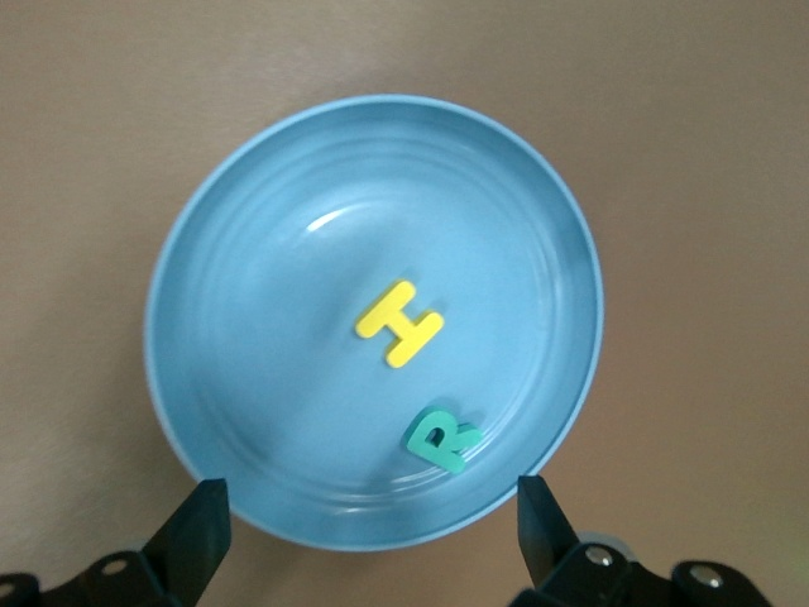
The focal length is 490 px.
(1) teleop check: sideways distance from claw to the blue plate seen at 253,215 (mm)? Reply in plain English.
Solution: Compared with the fingertips, the blue plate seen at 253,215 sits off to the side by 50 mm left.
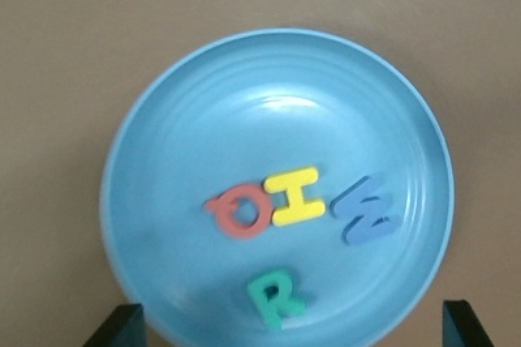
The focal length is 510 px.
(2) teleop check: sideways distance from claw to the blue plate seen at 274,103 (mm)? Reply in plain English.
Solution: Compared with the fingertips, the blue plate seen at 274,103 sits off to the side by 20 mm left.
